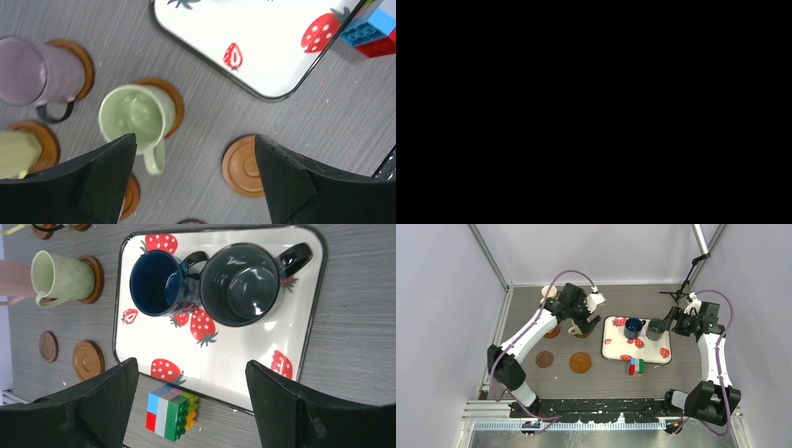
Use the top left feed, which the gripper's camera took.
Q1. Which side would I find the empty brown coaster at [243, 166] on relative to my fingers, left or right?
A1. right

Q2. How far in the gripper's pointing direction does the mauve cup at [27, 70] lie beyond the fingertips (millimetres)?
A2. 144 millimetres

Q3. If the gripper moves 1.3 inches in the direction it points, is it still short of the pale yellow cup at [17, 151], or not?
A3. yes

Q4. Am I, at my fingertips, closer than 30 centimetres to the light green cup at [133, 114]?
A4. yes

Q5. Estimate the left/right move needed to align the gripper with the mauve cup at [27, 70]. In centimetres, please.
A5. 23.7 centimetres to the left

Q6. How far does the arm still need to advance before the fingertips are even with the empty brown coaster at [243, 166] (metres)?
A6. 0.067 metres

